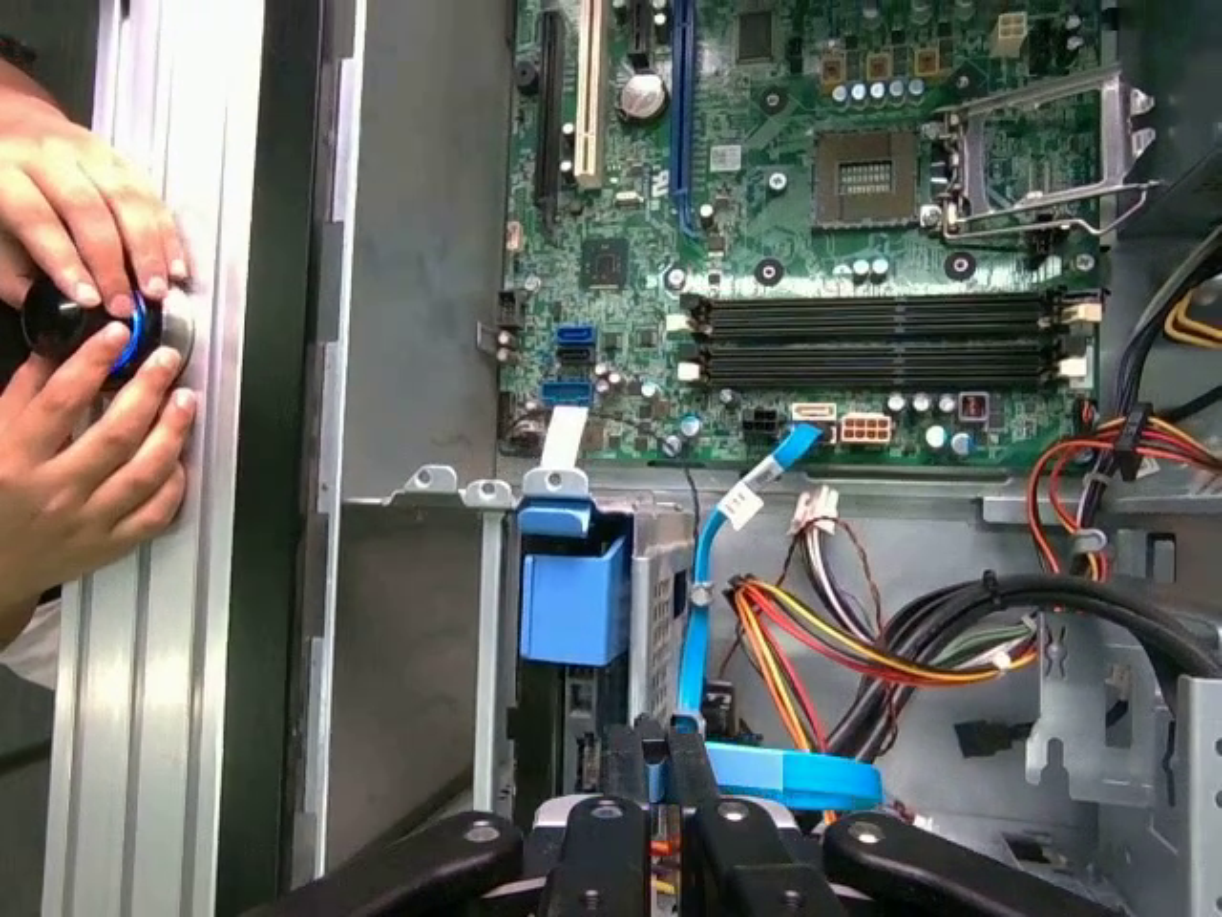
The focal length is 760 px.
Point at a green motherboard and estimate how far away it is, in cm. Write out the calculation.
Pixel: (804, 295)
Endpoints: (508, 227), (1094, 237)
Apparent size = sqrt((1094 - 508)**2 + (237 - 227)**2) = 586 px
Real size ~ 23.9 cm
Distance from the camera = focal length * real size / apparent size = 760 * 23.9 / 586 = 31.0 cm
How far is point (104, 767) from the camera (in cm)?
41.0
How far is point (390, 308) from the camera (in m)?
0.260
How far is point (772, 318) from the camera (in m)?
0.310
